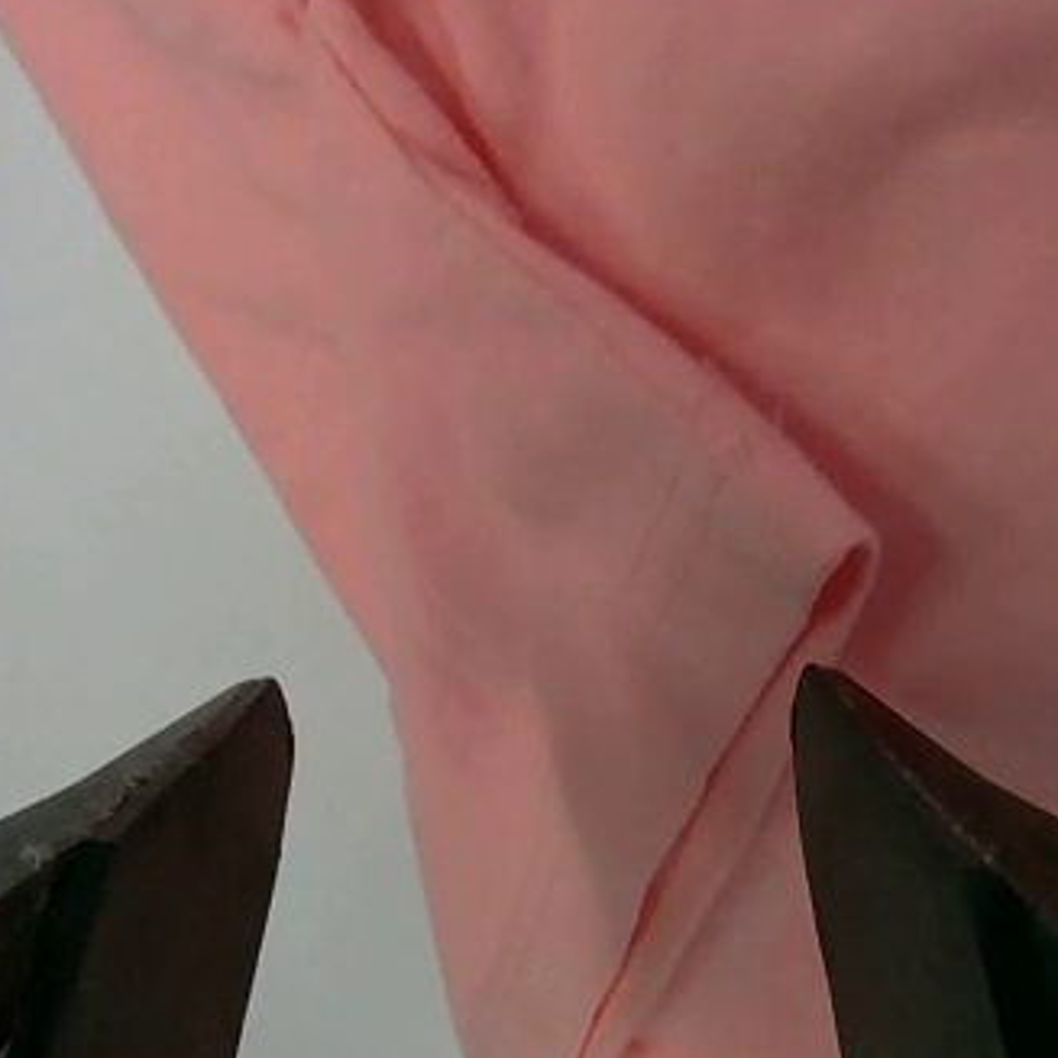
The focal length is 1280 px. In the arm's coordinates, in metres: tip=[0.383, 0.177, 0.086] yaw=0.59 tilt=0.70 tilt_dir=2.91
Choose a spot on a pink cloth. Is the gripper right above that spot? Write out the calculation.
Pink cloth: pixel (978, 228)
Spot straight below the gripper: (658, 605)
Gap right in the picture ≈ 0.037 m
Gap up in the picture ≈ 0.051 m
Picture right, in the arm's axes = (cos(yaw), sin(yaw)) = (cos(0.59), sin(0.59)) = (0.831, 0.556)
Picture up, in the arm's axes = (-sin(yaw), cos(yaw)) = (-0.556, 0.831)
Move = gap right · picture right + gap up · picture up = 0.037 · (0.831, 0.556) + 0.051 · (-0.556, 0.831) = (0.002, 0.063) m
Goal = tip + move = (0.383, 0.177) + (0.002, 0.063) = (0.385, 0.240) m
Distance to move = √(0.002² + 0.063²) = 0.063 m
Lined up (within 0.02 m)? 0.063 ≥ 0.02, so no
